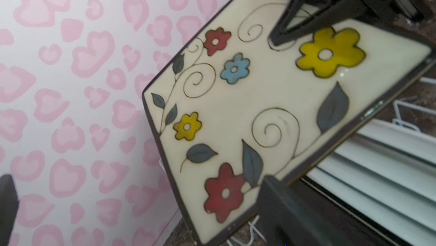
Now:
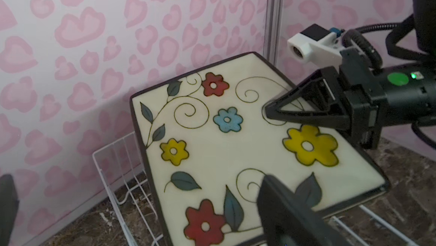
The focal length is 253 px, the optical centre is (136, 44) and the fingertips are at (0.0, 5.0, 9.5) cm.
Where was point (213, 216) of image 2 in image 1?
[232, 178]
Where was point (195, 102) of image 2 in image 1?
[201, 67]
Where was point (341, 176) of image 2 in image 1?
[372, 70]
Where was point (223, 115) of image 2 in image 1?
[229, 67]
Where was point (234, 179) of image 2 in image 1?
[250, 129]
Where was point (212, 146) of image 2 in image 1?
[223, 103]
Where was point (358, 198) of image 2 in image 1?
[398, 86]
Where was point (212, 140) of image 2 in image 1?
[222, 97]
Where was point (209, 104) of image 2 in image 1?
[214, 63]
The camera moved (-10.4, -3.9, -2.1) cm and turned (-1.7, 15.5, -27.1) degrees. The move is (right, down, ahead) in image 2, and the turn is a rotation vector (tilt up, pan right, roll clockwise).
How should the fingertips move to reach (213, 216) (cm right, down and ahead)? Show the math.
Match in image 1: (232, 178)
Lens distortion: small
Without the rotation = (232, 178) rotated by (1.7, -15.5, 27.1) degrees = (96, 177)
Disparity in x = 96 − 213 = -117 px
Pixels from centre = 96 − 136 = -40 px
Depth = (focal length × move right − pixels from centre × move ahead) ÷ disparity = (253 × (-10.4) − (-40) × (-2.1)) ÷ (-117) = (-2631.2 − 84) ÷ (-117) = -2715.2 ÷ (-117) = 23.2 cm
Right of the camera ≈ 7.1 cm
Down from the camera ≈ 14.8 cm
From the fingertips = (right, down, depth) − fingertips = (7.1, 14.8, 23.2) − (0.0, 5.0, 9.5) = (7.1, 9.8, 13.7) cm
Would the fingertips close on that exact spot? no
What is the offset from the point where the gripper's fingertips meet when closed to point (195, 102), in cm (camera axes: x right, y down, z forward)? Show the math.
Match in image 1: (201, 67)
Lens distortion: small
Without the rotation = (201, 67) rotated by (1.7, -15.5, 27.1) degrees = (118, 70)
Disparity in x = 118 − 195 = -77 px
Pixels from centre = 118 − 136 = -18 px
Depth = (focal length × move right − pixels from centre × move ahead) ÷ disparity = (253 × (-10.4) − (-18) × (-2.1)) ÷ (-77) = (-2631.2 − 37.8) ÷ (-77) = -2669 ÷ (-77) = 34.7 cm
Right of the camera ≈ 8.1 cm
Down from the camera ≈ 7.5 cm
From the fingertips = (right, down, depth) − fingertips = (8.1, 7.5, 34.7) − (0.0, 5.0, 9.5) = (8.1, 2.5, 25.2) cm
Would the fingertips close on that exact spot? no
